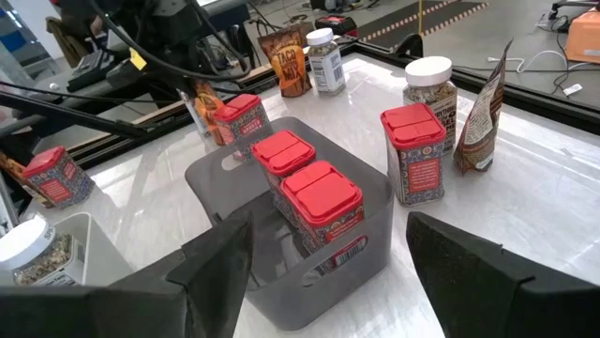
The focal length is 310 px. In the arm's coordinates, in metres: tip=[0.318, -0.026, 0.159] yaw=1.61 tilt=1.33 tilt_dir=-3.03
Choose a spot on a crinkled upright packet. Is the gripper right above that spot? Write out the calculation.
Crinkled upright packet: pixel (483, 116)
Spot straight below the gripper: below the image
Offset right in the image ≈ 0.147 m
Offset up in the image ≈ 0.196 m
Image right, in the arm's axes = (cos(yaw), sin(yaw)) = (cos(1.61), sin(1.61)) = (-0.039, 0.999)
Image up, in the arm's axes = (-sin(yaw), cos(yaw)) = (-0.999, -0.039)
Move = offset right · image right + offset up · image up = 0.147 · (-0.039, 0.999) + 0.196 · (-0.999, -0.039) = (-0.202, 0.139) m
Target = tip + move = (0.318, -0.026) + (-0.202, 0.139) = (0.116, 0.113) m
Length of the move = √((-0.202)² + 0.139²) = 0.245 m
Lined up (within 0.02 m)? 0.245 ≥ 0.02, so no
